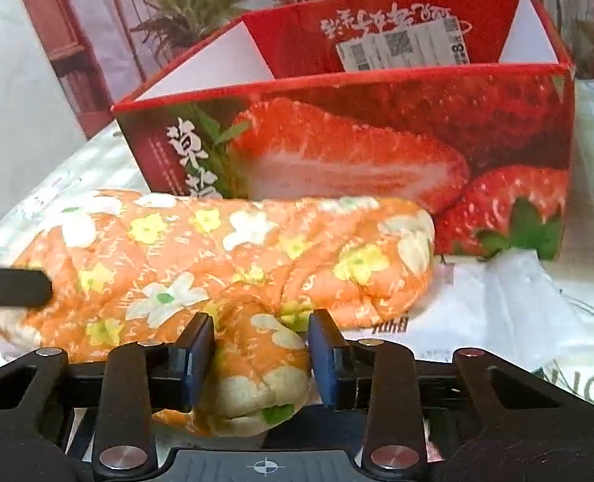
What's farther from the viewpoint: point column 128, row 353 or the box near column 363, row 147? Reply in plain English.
Comparing point column 128, row 353 with the box near column 363, row 147, the object at greater depth is the box near column 363, row 147.
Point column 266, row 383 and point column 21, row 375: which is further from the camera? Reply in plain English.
Out of point column 266, row 383 and point column 21, row 375, the one further from the camera is point column 266, row 383.
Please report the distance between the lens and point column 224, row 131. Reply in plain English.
From where the picture was taken, point column 224, row 131 is about 29.4 centimetres away.
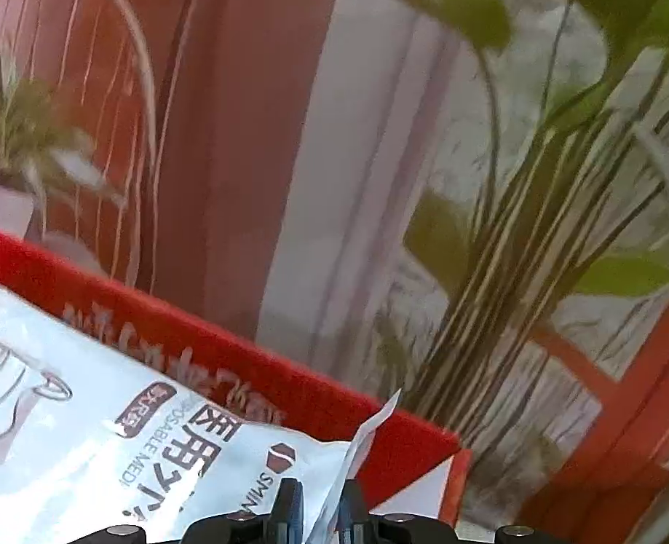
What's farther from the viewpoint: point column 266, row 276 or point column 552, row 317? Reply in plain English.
Comparing point column 266, row 276 with point column 552, row 317, the object at greater depth is point column 266, row 276.
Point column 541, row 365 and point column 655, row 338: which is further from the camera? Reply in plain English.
Out of point column 541, row 365 and point column 655, row 338, the one further from the camera is point column 541, row 365.
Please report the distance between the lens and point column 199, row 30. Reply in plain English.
From where the picture was taken, point column 199, row 30 is about 37.8 centimetres away.
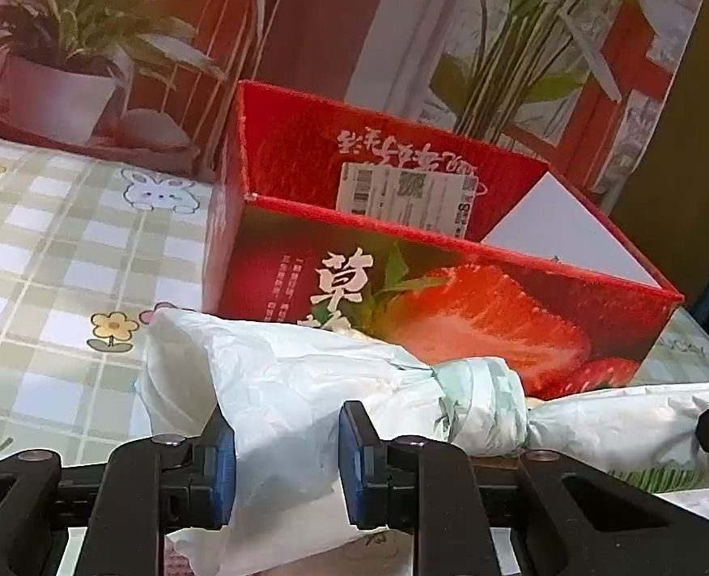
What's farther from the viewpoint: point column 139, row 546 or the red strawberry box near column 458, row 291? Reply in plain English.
Comparing point column 139, row 546 with the red strawberry box near column 458, row 291, the object at greater depth is the red strawberry box near column 458, row 291.
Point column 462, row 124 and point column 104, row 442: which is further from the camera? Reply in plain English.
Out of point column 462, row 124 and point column 104, row 442, the one further from the camera is point column 462, row 124.
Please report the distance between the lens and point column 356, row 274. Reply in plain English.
From where the picture was taken, point column 356, row 274 is about 31.4 centimetres away.
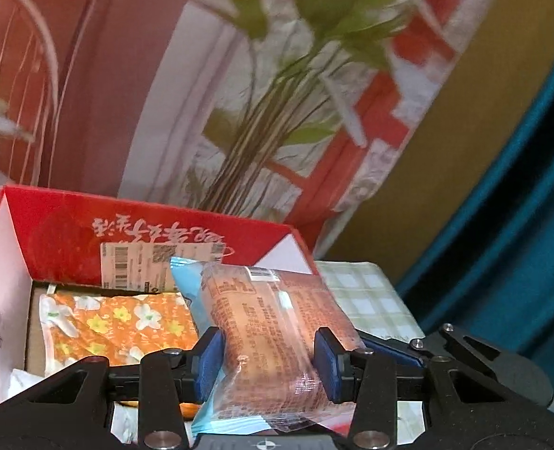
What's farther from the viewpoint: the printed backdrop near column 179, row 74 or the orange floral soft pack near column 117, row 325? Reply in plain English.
Comparing the printed backdrop near column 179, row 74 with the orange floral soft pack near column 117, row 325, the object at greater depth is the printed backdrop.
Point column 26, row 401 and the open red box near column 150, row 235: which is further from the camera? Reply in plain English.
Out of point column 26, row 401 and the open red box near column 150, row 235, the one further from the camera is the open red box near column 150, row 235.
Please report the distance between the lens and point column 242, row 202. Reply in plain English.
From where the picture was taken, point column 242, row 202 is about 55.5 centimetres away.
